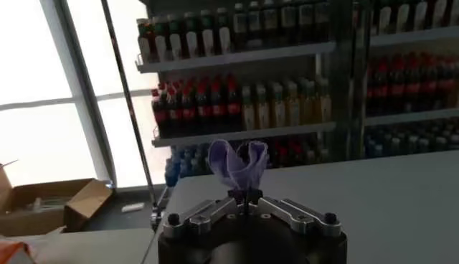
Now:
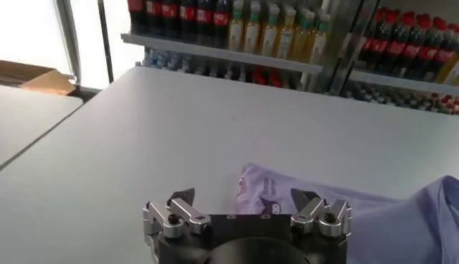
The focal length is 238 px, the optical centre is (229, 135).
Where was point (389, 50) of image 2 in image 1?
[391, 93]
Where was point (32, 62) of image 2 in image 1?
[74, 177]
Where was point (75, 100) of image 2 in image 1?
[148, 229]
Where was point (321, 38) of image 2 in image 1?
[326, 100]
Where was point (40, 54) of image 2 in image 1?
[80, 168]
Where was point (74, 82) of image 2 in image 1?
[110, 185]
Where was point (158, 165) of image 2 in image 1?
out of view
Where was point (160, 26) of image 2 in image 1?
[183, 126]
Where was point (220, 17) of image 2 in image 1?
[233, 106]
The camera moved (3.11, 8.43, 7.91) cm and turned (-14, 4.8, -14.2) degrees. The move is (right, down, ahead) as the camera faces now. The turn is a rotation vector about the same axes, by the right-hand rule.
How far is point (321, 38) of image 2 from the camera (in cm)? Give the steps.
Match in image 1: (326, 100)
Lens distortion: small
Corrected for the turn = (326, 100) rotated by (14, -4.8, 14.2) degrees = (321, 64)
Disparity in y = 64 - 38 = 26 px
Pixels from centre = 64 - 135 = -71 px
Depth = (focal length * move down - pixels from centre * move ahead) / disparity = (238 * 8.43 - (-71) * 7.91) / 26 = (2006.34 - (-561.61)) / 26 = 2567.95 / 26 = 98.8 cm
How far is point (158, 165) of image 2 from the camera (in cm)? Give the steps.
Match in image 1: out of view, so can't triangulate
Depth: about 30.4 cm
